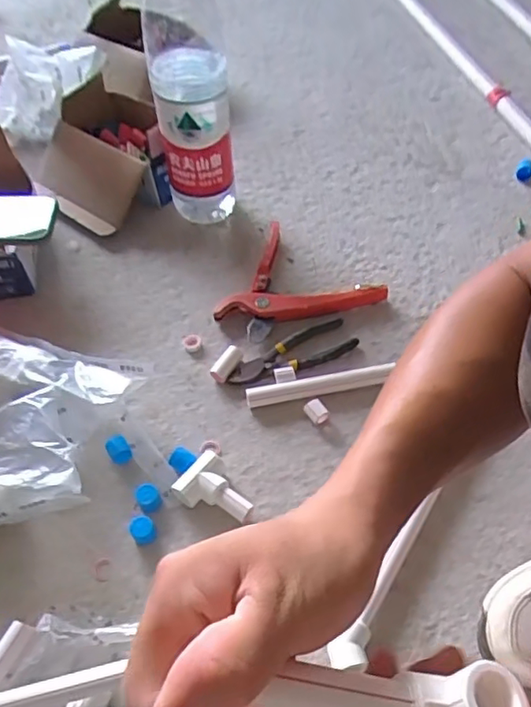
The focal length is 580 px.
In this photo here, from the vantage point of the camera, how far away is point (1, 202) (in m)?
0.764

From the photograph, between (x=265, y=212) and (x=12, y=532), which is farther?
(x=265, y=212)

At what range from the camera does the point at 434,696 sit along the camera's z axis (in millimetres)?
208

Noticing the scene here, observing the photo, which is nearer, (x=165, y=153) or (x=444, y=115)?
(x=165, y=153)

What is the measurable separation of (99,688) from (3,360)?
34.9cm

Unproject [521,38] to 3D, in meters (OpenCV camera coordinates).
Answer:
(0.478, -0.579, 1.135)

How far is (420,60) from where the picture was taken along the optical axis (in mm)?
1134

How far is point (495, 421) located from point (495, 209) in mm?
603

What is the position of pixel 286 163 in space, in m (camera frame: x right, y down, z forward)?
(0.034, -0.285, 0.928)

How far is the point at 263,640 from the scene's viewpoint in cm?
18.7

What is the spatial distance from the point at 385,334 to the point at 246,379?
18.1cm

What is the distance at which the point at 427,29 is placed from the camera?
113.8 cm

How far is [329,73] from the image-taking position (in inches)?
43.86

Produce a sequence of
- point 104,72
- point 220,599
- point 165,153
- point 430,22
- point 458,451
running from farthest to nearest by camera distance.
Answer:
point 430,22
point 104,72
point 165,153
point 458,451
point 220,599

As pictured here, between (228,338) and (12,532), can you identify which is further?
(228,338)

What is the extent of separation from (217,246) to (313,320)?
189mm

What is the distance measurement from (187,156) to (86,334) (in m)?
0.250

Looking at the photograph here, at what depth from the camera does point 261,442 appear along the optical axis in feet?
2.050

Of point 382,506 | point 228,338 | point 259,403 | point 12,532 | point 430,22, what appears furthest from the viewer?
point 430,22

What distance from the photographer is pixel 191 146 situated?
2.440 feet

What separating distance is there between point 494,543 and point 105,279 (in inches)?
22.47

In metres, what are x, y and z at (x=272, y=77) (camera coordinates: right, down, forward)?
(0.015, -0.477, 1.085)

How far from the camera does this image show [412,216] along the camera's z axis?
2.783 ft
